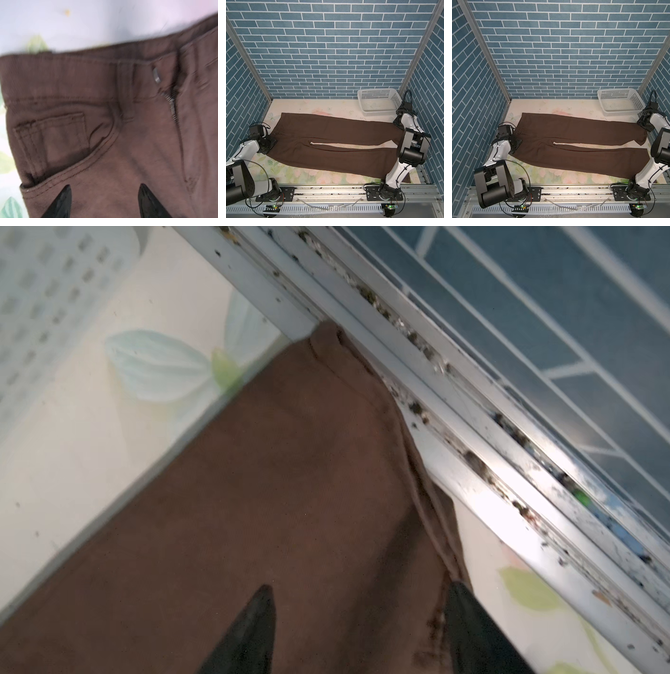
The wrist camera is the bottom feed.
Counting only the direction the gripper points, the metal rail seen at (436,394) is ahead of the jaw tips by 130 millimeters.
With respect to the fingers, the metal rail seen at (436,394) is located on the right.
